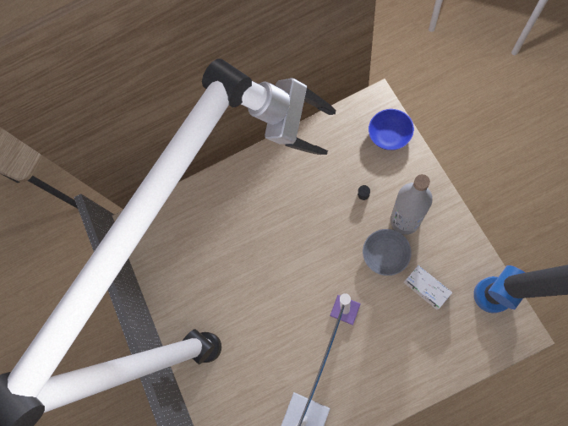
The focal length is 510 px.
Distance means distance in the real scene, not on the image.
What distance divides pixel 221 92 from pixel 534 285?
65.4 cm

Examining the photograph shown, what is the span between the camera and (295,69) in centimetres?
135.6

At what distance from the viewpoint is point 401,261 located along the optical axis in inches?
50.01

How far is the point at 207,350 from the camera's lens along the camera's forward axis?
115.7 centimetres

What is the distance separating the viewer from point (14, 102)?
996 mm

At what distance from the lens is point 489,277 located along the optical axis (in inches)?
47.82

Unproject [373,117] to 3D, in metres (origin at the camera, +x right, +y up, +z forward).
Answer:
(0.237, 0.253, 1.358)

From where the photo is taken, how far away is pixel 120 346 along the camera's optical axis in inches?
84.18

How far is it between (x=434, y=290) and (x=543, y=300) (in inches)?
40.58

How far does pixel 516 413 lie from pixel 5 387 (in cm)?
184.4

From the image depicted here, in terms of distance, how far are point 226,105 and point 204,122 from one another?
0.06m

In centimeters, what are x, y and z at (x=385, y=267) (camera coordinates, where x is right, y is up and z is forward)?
(25.5, -13.6, 127.6)

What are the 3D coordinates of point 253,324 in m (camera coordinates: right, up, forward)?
(-0.076, -0.281, 1.281)

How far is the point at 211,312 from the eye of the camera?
1.30 metres

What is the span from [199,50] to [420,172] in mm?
641

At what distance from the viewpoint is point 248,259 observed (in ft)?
4.36

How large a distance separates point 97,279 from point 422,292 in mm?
802

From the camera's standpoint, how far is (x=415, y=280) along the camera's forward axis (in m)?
1.23
